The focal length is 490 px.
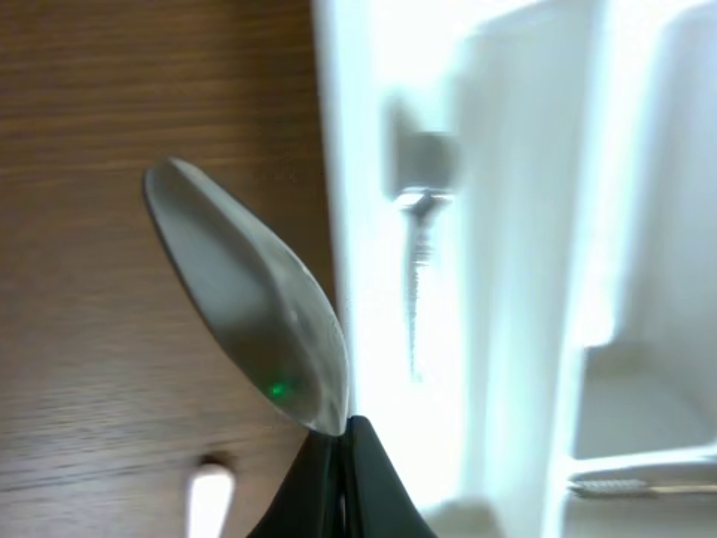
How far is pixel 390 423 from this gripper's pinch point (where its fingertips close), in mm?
179

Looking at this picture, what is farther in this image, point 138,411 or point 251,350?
point 138,411

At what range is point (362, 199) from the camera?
0.574 ft

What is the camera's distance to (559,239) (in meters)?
0.189

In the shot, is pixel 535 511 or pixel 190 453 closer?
pixel 535 511

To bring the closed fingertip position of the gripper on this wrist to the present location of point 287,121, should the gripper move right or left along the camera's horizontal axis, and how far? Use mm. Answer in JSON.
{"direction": "left", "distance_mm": 27}

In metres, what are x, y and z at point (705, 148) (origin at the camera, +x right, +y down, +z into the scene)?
(0.146, -0.051, 0.206)

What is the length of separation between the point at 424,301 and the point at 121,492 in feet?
0.656

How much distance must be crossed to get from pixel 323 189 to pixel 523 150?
85mm

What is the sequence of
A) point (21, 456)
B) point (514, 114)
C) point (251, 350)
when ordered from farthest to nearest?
point (21, 456)
point (514, 114)
point (251, 350)

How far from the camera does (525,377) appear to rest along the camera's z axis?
22.5 cm

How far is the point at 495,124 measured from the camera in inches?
8.13

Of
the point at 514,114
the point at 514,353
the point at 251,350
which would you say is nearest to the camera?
the point at 251,350

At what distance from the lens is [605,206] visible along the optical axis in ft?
0.756

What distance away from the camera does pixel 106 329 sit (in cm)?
23.1

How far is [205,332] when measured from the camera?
0.775 ft

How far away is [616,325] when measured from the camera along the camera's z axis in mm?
253

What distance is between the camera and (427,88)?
20.4 cm

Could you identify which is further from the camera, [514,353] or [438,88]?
[514,353]

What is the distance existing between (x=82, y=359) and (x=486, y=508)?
0.238 meters

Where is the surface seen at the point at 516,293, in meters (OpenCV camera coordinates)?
(0.070, 0.011, 0.219)

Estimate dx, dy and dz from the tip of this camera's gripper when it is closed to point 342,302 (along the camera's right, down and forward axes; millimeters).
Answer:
(-4, -18, 142)

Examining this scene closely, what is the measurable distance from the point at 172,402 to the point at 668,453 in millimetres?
243

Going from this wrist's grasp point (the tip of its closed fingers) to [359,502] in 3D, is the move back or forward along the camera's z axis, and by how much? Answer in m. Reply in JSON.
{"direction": "back", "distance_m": 0.033}

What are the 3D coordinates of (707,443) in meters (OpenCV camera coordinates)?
(0.163, 0.081, 0.229)

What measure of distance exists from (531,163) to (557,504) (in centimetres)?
16.1
